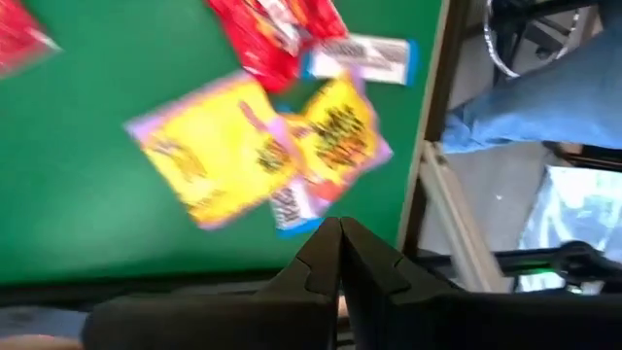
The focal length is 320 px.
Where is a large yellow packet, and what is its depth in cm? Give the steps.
Position in the image: (212, 139)
Edge pixels: (166, 179), (276, 113)
Span in pixels = √((276 − 166)² + (179 − 113)²) = 128 px
Actual span ≈ 8.1 cm
Distance from the camera = focal length × actual span / span in pixels = 320 × 8.1 / 128 = 20.2 cm
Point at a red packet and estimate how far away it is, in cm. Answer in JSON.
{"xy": [26, 44], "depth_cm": 15.9}
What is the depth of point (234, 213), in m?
0.219
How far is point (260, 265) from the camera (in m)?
0.240
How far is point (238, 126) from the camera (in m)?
0.203
